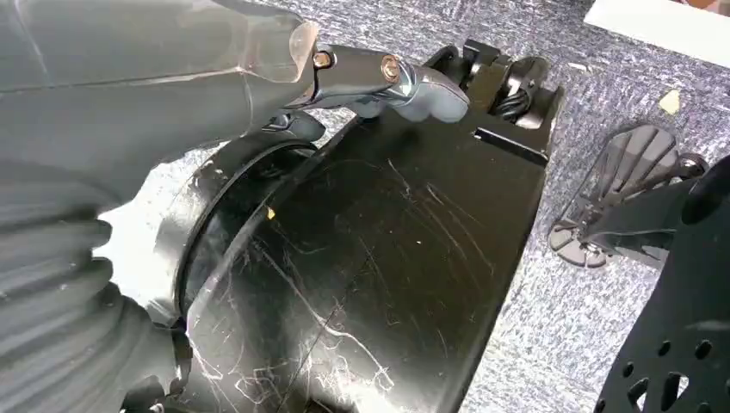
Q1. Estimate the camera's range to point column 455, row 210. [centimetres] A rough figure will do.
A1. 11

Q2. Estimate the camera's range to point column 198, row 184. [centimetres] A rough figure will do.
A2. 11

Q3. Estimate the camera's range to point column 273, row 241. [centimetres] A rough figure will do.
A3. 10

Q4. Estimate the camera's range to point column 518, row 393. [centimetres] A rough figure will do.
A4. 50

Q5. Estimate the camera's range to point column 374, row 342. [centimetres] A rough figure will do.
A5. 9

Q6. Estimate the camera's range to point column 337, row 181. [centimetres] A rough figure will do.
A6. 11

